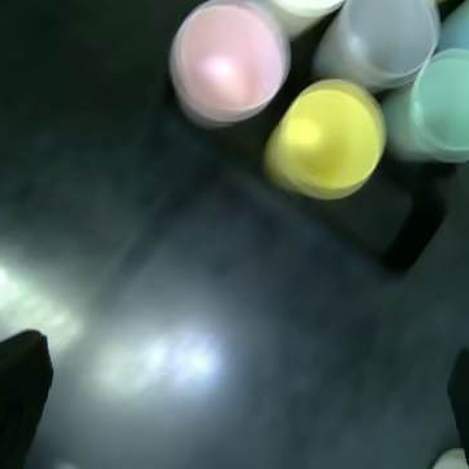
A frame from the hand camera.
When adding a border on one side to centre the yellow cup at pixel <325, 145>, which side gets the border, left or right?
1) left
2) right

2)

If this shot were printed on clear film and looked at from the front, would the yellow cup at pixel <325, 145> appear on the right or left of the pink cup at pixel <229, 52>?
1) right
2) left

1)

